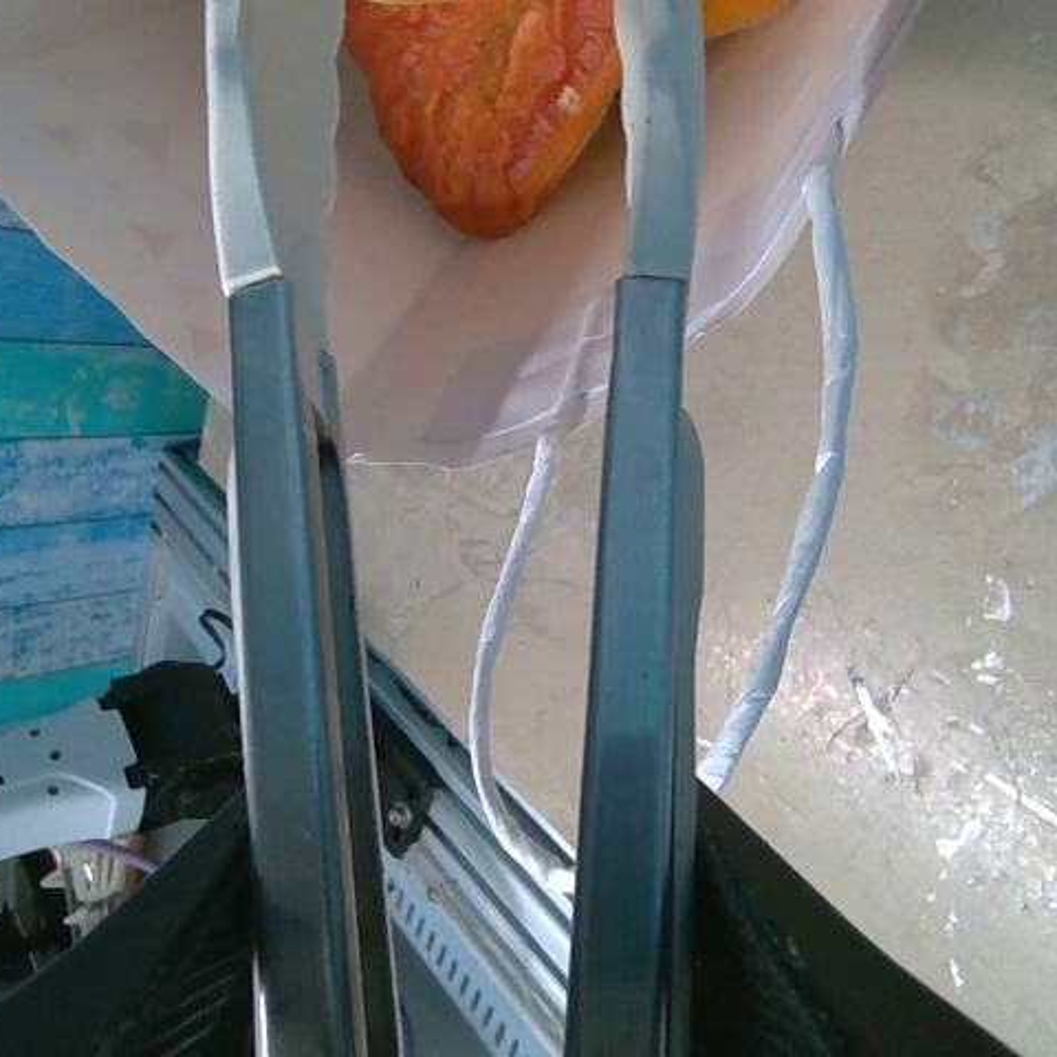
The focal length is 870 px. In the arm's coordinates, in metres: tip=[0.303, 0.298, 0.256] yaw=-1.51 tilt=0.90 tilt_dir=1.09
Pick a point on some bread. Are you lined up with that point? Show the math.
Bread: pixel (492, 89)
Spot straight below the gripper: (473, 817)
Error right in the picture ~ -0.104 m (as if seen from straight overhead; perspective puts the point's pixel right of the landing spot)
Error up in the picture ~ 0.141 m
Picture right, in the arm's axes = (cos(yaw), sin(yaw)) = (cos(-1.51), sin(-1.51)) = (0.061, -0.998)
Picture up, in the arm's axes = (-sin(yaw), cos(yaw)) = (0.998, 0.061)
Move = error right * picture right + error up * picture up = -0.104 * (0.061, -0.998) + 0.141 * (0.998, 0.061) = (0.134, 0.112) m
New position = tip + move = (0.303, 0.298) + (0.134, 0.112) = (0.437, 0.410) m
Length of the move = sqrt(0.134**2 + 0.112**2) = 0.175 m
Lined up (within 0.02 m)? 0.175 >= 0.02, so no
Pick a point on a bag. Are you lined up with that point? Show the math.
Bag: pixel (71, 100)
Spot straight below the gripper: (473, 817)
Error right in the picture ~ -0.148 m
Error up in the picture ~ 0.127 m
Picture right, in the arm's axes = (cos(yaw), sin(yaw)) = (cos(-1.51), sin(-1.51)) = (0.061, -0.998)
Picture up, in the arm's axes = (-sin(yaw), cos(yaw)) = (0.998, 0.061)
Move = error right * picture right + error up * picture up = -0.148 * (0.061, -0.998) + 0.127 * (0.998, 0.061) = (0.118, 0.155) m
New position = tip + move = (0.303, 0.298) + (0.118, 0.155) = (0.421, 0.453) m
Length of the move = sqrt(0.118**2 + 0.155**2) = 0.195 m
Lined up (within 0.02 m)? 0.195 >= 0.02, so no
